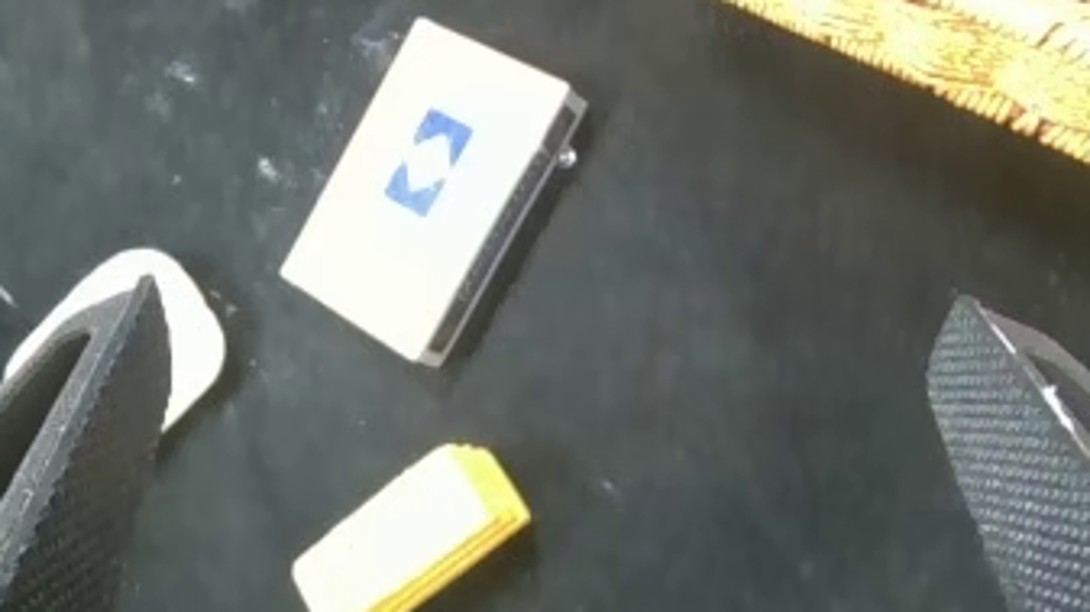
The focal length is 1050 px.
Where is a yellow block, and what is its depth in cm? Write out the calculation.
Pixel: (447, 513)
Endpoints: (373, 498), (439, 587)
Size in the image = sqrt((439 - 373)**2 + (587 - 498)**2) = 111 px
Physical size ~ 3.2 cm
Depth = focal length * physical size / size in the image = 1050 * 3.2 / 111 = 30.3 cm
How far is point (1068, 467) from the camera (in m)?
0.10
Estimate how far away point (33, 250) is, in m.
0.43
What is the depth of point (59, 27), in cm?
44.0
